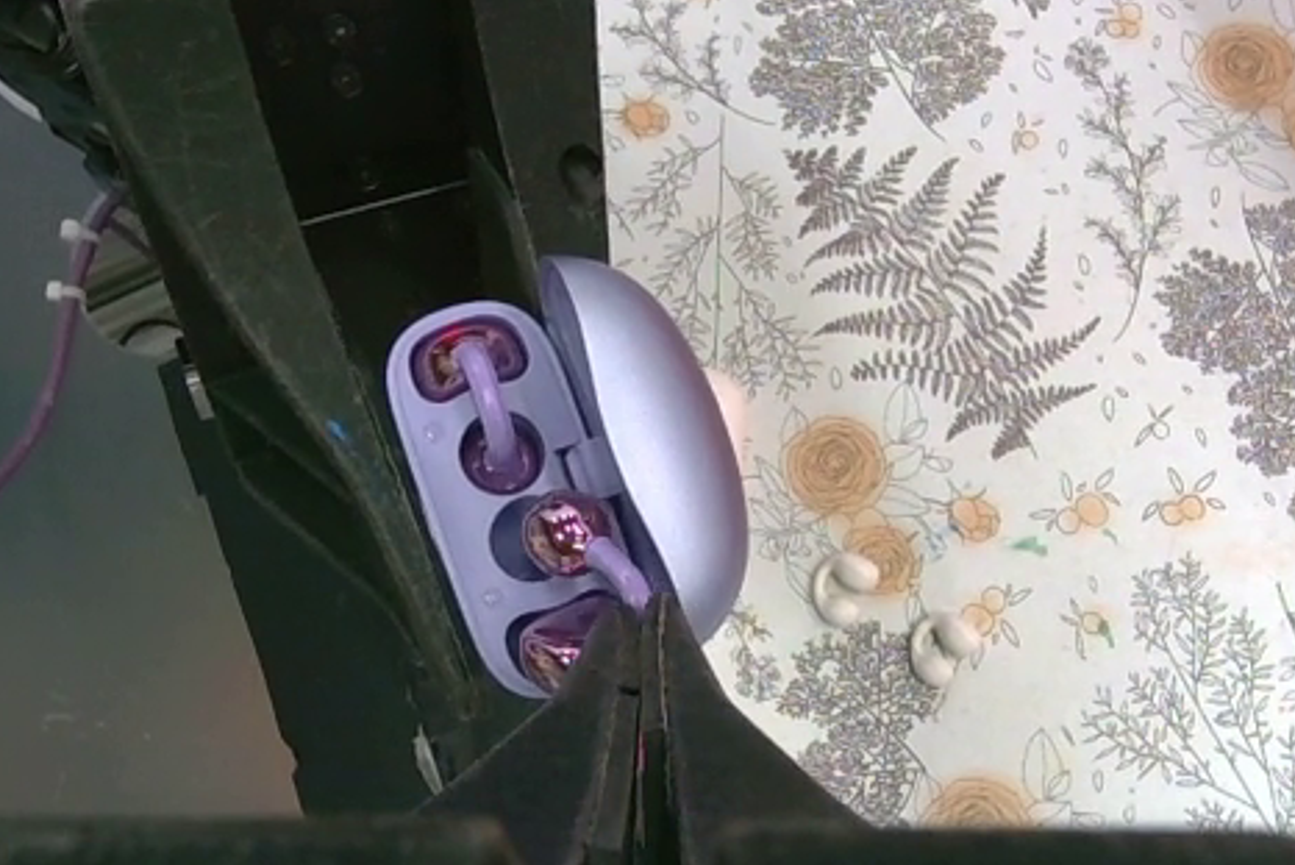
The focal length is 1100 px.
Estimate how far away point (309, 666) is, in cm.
44.4
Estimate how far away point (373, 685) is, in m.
0.44
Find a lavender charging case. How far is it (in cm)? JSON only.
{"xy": [612, 396], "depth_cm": 15.2}
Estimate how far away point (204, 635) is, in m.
0.45
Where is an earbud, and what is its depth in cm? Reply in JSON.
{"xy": [848, 571], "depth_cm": 41.2}
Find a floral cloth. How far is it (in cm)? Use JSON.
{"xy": [1082, 159], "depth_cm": 44.5}
